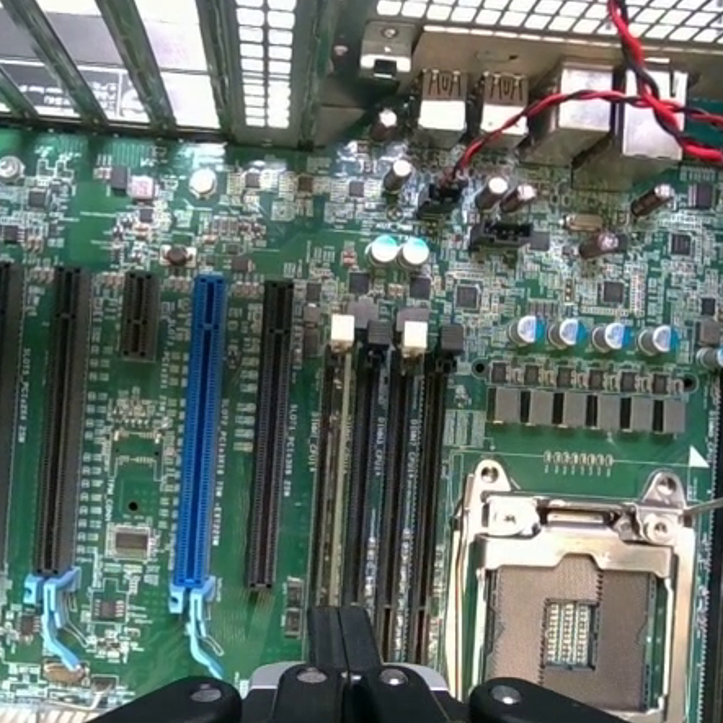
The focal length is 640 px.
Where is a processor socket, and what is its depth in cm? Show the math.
Location: (573, 589)
Opposite edges: (452, 591), (693, 604)
Span in the image = √((693 - 452)² + (604 - 591)²) = 241 px
Real span ≈ 7.7 cm
Depth = focal length · real span / span in the image = 640 · 7.7 / 241 = 20.4 cm
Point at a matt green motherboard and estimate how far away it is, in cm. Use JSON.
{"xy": [181, 394], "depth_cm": 19.6}
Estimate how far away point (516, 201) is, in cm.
19.1
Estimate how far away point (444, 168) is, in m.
0.198
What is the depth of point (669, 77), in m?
0.170
